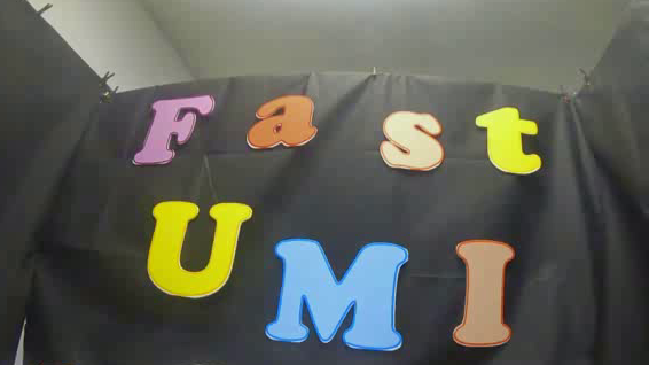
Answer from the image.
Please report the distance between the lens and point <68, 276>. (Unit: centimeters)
97.3 centimeters

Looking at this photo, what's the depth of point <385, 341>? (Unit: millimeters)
794 millimeters

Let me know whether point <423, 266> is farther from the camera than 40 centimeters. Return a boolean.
True

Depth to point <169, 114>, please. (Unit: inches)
51.1 inches

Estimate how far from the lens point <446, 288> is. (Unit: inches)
33.2 inches

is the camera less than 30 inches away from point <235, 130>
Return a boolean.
False

